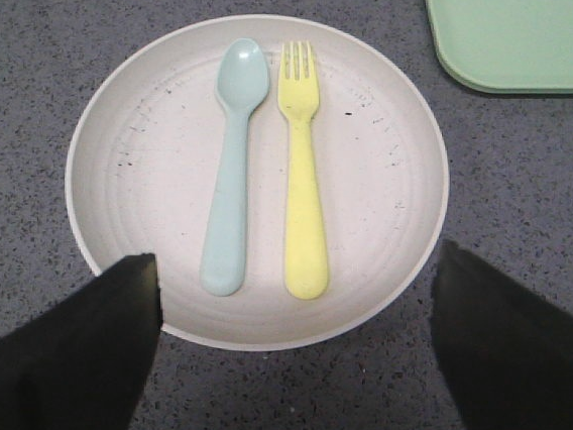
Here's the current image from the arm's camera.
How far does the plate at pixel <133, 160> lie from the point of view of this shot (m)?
0.280 metres.
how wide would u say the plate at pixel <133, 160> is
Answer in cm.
19.3 centimetres.
